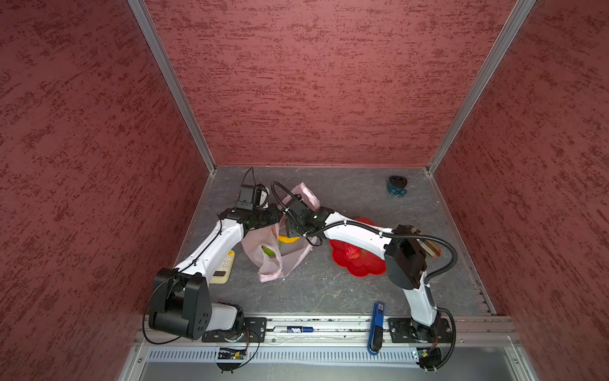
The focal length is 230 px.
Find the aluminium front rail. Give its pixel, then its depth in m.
(485, 331), 0.776 m
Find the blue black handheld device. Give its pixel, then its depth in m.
(377, 321), 0.755 m
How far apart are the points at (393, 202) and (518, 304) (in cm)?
54.9
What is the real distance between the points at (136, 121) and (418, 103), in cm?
105.8
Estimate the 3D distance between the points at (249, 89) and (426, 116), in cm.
78.0
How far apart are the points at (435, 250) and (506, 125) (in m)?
0.516
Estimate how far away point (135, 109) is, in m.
0.731
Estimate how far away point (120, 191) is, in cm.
67.3
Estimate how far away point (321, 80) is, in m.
0.900
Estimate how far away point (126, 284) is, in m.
0.700
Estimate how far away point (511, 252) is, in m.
0.780
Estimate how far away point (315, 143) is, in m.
1.145
